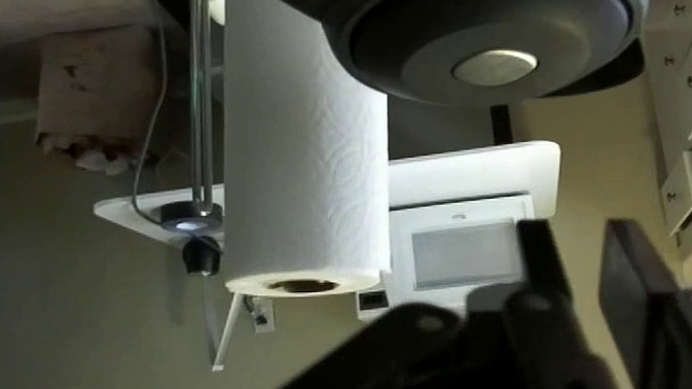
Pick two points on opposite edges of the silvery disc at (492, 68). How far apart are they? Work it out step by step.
Real span ≈ 2.8 cm
Opposite edges: (453, 68), (535, 68)
Span in pixels = 535 - 453 = 82 px
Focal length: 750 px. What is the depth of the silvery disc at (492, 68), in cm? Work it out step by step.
Distance = focal length * real span / span in pixels = 750 * 2.8 / 82 = 25.6 cm
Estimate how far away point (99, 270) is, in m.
2.510
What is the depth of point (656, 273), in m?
0.140
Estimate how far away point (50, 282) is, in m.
2.505
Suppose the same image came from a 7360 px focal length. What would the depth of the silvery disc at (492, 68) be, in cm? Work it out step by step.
Distance = focal length * real span / span in pixels = 7360 * 2.8 / 82 = 251.3 cm
